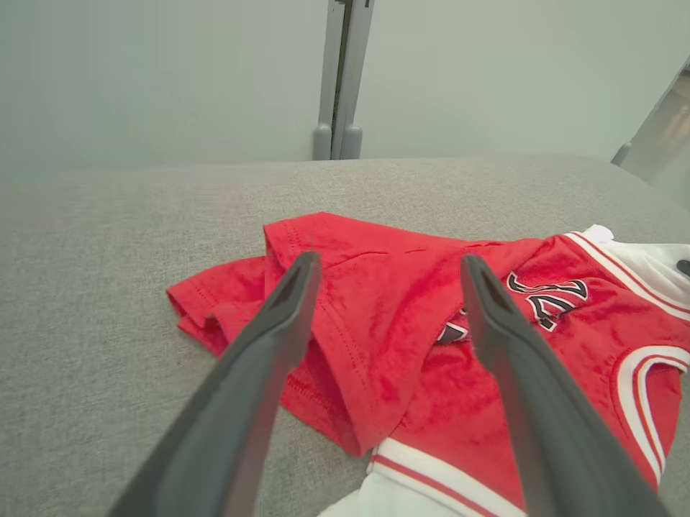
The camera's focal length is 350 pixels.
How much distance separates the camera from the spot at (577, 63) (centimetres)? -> 80.2
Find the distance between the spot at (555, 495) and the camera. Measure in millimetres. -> 50
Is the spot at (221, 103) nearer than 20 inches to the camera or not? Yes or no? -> No.
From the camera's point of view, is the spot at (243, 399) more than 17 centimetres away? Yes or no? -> No.
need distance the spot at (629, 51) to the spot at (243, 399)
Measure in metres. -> 1.206
